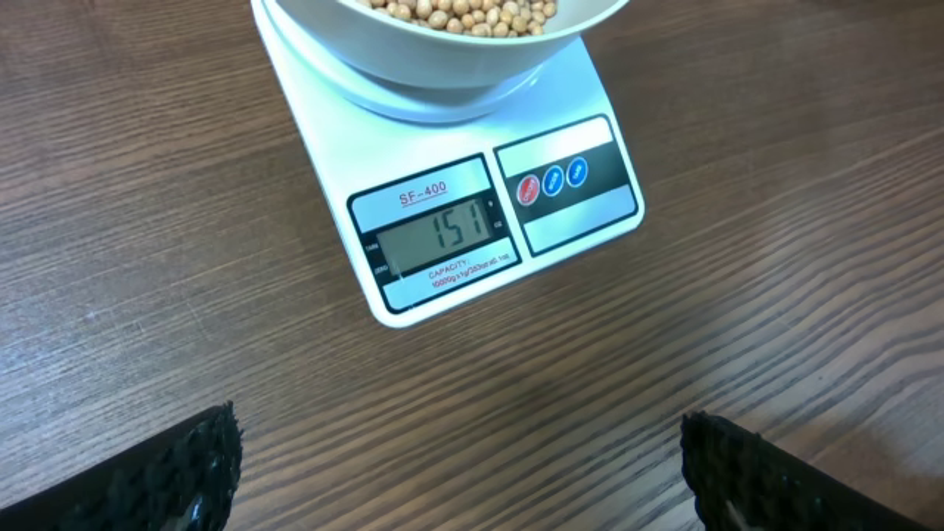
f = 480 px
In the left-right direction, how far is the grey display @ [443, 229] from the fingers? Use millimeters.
left: 13mm

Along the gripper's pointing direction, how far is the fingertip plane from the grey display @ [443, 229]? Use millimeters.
132mm

